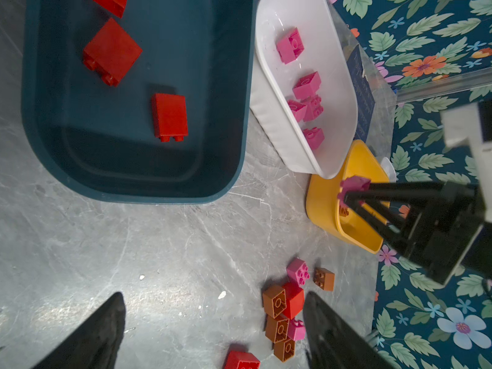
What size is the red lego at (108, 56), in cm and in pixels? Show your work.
Physical size ~ 4.1 cm
Opposite edges: (97, 70), (128, 34)
Apparent size = sqrt((128 - 97)**2 + (70 - 34)**2) = 48 px
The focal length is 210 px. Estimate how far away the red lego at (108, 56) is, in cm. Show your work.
Depth = focal length * physical size / apparent size = 210 * 4.1 / 48 = 17.9 cm
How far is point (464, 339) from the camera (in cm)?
52.6
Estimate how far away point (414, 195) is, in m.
0.190
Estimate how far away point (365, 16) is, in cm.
45.7
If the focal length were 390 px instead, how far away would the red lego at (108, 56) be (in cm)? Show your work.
Depth = focal length * physical size / apparent size = 390 * 4.1 / 48 = 33.3 cm
